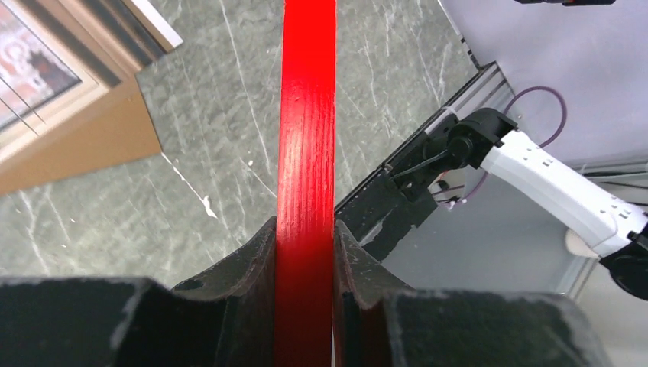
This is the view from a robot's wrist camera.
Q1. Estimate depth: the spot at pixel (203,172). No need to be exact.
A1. about 44 cm

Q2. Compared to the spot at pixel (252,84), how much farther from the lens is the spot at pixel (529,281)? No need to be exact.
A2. about 23 cm

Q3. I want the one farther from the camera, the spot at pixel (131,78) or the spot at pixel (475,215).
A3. the spot at pixel (475,215)

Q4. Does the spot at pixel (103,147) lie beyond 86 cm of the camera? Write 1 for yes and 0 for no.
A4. 0

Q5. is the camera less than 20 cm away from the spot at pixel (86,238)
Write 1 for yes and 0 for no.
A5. 0

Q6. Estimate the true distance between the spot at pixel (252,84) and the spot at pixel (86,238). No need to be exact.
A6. about 29 cm

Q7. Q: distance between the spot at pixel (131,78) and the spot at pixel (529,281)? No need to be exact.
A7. about 83 cm

